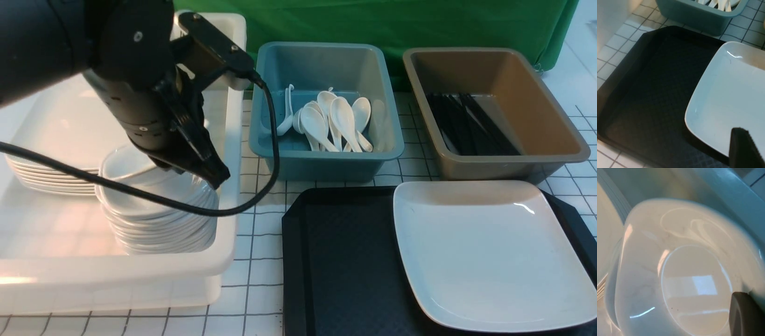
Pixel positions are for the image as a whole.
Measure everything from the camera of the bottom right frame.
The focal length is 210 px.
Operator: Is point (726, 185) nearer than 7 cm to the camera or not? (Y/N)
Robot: N.
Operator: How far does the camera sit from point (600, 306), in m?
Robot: 0.345
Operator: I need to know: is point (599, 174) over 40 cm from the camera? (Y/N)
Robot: N.
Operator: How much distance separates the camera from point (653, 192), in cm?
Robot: 31.1
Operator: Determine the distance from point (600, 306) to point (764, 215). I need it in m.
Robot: 0.298
